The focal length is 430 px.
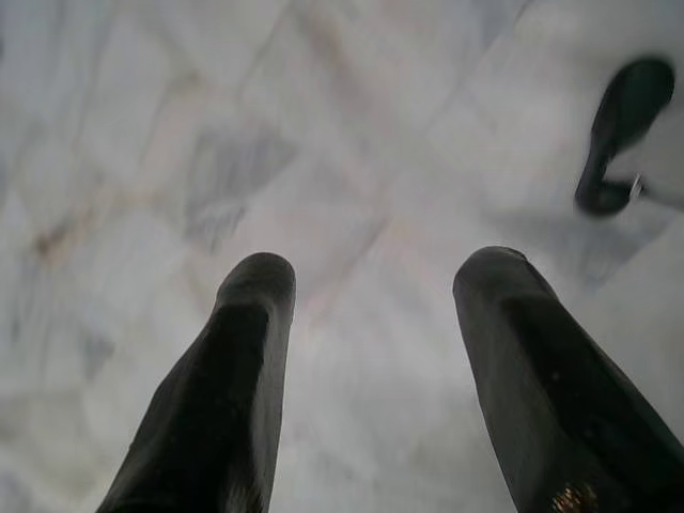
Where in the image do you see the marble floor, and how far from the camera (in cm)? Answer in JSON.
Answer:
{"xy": [320, 127], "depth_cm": 63.5}

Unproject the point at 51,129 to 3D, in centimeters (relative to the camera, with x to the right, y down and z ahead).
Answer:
(-57.5, -25.9, 83.2)

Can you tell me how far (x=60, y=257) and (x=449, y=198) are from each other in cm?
77.4

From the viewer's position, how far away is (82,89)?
0.808 m

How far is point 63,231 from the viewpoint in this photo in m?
0.849

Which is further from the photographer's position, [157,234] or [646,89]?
[157,234]

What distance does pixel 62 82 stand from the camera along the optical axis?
0.818m

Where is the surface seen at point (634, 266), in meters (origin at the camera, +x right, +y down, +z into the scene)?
(0.372, 0.008, 0.540)

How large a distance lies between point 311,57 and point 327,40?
0.033m

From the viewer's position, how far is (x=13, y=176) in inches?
34.20

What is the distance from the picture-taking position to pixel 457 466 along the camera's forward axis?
0.670m

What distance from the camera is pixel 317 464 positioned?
0.748 meters

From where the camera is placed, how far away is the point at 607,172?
536mm

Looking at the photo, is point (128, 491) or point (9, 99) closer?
point (128, 491)

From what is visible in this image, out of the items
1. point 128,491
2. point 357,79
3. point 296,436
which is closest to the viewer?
point 128,491

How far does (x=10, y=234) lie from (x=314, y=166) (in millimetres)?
710

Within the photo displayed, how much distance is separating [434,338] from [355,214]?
0.725 feet

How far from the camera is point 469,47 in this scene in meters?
0.553
